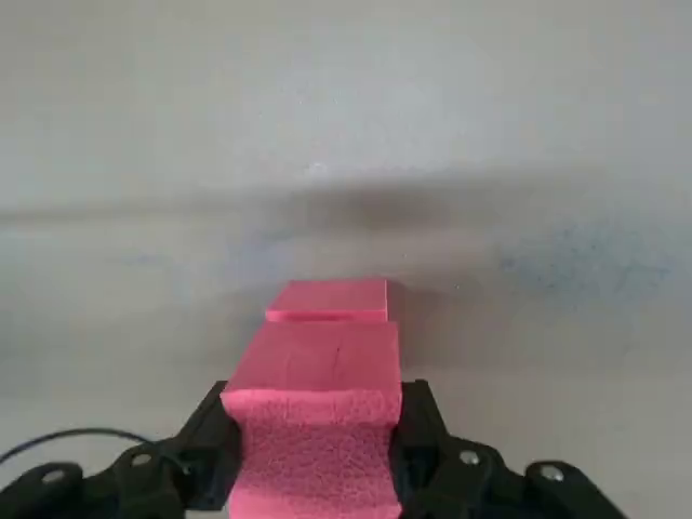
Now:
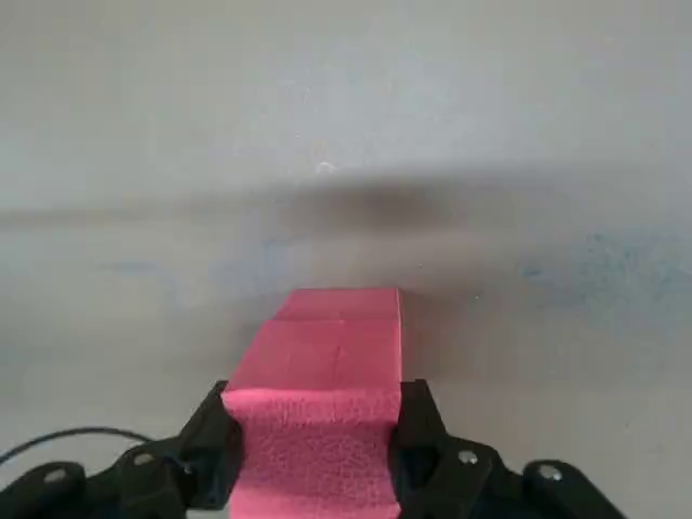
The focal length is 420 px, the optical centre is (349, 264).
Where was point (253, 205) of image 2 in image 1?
[252, 205]
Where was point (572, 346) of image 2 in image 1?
[547, 332]
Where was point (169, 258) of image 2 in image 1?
[172, 255]
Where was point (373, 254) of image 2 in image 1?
[364, 249]
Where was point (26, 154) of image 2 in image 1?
[35, 157]
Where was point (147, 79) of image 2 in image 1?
[152, 87]
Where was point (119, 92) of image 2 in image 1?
[125, 99]
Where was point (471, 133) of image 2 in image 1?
[453, 138]
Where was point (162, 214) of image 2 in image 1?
[166, 214]
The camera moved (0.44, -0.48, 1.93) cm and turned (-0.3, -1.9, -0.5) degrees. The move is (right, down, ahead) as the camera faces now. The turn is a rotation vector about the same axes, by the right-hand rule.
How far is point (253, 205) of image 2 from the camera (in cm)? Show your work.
Same point in image 1: (252, 205)
Lens distortion: small
Corrected for the turn = (252, 205) rotated by (0.3, 1.9, 0.5) degrees = (267, 202)
Parallax in x = 267 − 253 = 14 px
Pixels from centre = 267 − 349 = -82 px
Depth = (focal length × move right − pixels from centre × move ahead) / parallax = (420 × 0.44 − (-82) × 1.93) / 14 = (184.8 − (-158.26)) / 14 = 343.06 / 14 = 24.5 cm
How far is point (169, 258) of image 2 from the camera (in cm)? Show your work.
Same point in image 1: (172, 255)
Lens distortion: small
Corrected for the turn = (172, 255) rotated by (0.3, 1.9, 0.5) degrees = (188, 251)
Parallax in x = 188 − 169 = 19 px
Pixels from centre = 188 − 349 = -161 px
Depth = (focal length × move right − pixels from centre × move ahead) / parallax = (420 × 0.44 − (-161) × 1.93) / 19 = (184.8 − (-310.73)) / 19 = 495.53 / 19 = 26.1 cm
